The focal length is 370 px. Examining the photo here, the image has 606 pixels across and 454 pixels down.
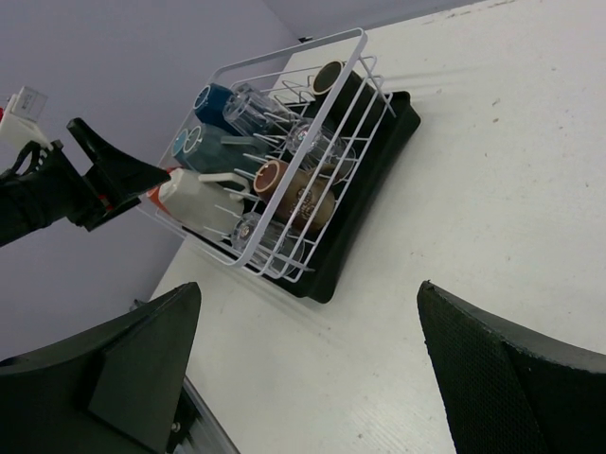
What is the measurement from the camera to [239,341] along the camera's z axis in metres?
0.543

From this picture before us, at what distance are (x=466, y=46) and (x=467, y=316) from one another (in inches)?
20.16

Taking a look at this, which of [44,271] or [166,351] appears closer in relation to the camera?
[166,351]

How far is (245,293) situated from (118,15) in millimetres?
565

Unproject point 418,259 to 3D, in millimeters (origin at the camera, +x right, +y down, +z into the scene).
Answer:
(118, 29, 405)

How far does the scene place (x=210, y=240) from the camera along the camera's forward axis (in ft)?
1.974

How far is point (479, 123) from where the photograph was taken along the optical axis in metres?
0.431

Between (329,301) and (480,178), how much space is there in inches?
8.79

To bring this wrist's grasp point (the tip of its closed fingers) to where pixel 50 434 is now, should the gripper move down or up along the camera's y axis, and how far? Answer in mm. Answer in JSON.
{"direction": "down", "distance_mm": 18}

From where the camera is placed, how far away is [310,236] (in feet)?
1.479

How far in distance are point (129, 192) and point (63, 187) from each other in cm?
6.5

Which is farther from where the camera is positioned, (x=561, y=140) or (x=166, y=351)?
(x=561, y=140)

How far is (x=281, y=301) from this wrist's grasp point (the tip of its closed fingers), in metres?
0.381

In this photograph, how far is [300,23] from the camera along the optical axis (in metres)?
0.856

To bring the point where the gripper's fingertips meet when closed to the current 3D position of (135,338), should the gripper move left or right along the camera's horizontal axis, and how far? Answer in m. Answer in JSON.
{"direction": "left", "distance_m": 0.042}

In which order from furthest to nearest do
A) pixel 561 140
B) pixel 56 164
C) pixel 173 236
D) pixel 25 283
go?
1. pixel 173 236
2. pixel 25 283
3. pixel 56 164
4. pixel 561 140

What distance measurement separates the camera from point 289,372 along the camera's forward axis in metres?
0.456

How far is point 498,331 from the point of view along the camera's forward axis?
0.292 feet

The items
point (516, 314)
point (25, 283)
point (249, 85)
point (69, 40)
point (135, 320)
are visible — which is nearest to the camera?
point (135, 320)

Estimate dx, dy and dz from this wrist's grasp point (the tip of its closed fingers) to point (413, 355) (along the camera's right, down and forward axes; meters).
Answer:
(0.102, 0.102, 0.213)

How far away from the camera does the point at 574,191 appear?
33.0cm

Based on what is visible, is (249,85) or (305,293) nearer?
(305,293)

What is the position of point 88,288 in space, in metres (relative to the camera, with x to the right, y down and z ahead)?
(-0.458, 0.114, 0.762)

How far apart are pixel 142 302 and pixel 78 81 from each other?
45.7 cm

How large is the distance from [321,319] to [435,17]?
0.488 metres

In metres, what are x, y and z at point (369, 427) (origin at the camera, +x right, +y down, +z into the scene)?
(0.058, 0.189, 0.359)

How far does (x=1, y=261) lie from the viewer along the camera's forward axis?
26.12 inches
